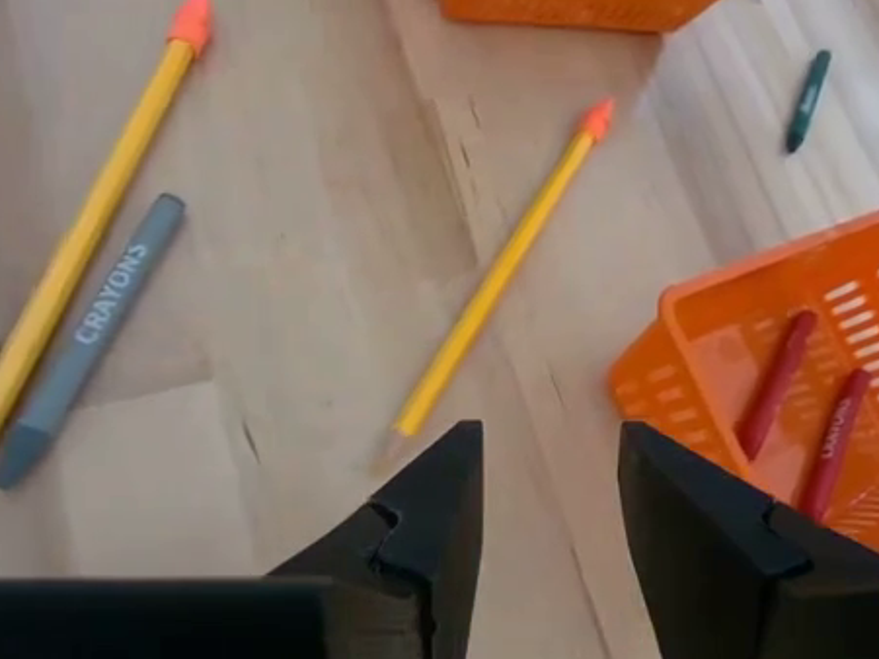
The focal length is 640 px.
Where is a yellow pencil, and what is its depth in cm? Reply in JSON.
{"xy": [435, 379], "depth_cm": 20.0}
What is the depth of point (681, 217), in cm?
27.5
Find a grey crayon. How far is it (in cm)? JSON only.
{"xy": [41, 420], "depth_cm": 15.6}
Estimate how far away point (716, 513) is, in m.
0.072
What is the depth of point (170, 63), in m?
0.199
